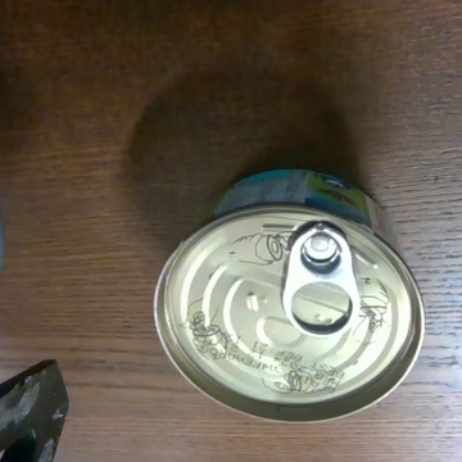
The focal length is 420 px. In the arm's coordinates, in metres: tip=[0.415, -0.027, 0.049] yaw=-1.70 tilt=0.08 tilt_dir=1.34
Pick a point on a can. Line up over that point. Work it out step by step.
Can: at (289, 315)
Where the gripper would land: (290, 314)
Error right in the picture: about 0.000 m
Error up in the picture: about 0.000 m
Picture right, in the arm's axes = (cos(yaw), sin(yaw)) = (cos(-1.70), sin(-1.70)) = (-0.129, -0.992)
Picture up, in the arm's axes = (-sin(yaw), cos(yaw)) = (0.992, -0.129)
Move = error right * picture right + error up * picture up = 0.000 * (-0.129, -0.992) + 0.000 * (0.992, -0.129) = (0.000, 0.000) m
Goal = tip + move = (0.415, -0.027) + (0.000, 0.000) = (0.415, -0.027) m
Length of the move = sqrt(0.000^2 + 0.000^2) = 0.000 m
Lined up already (within 0.02 m)? 0.000 < 0.02, so yes
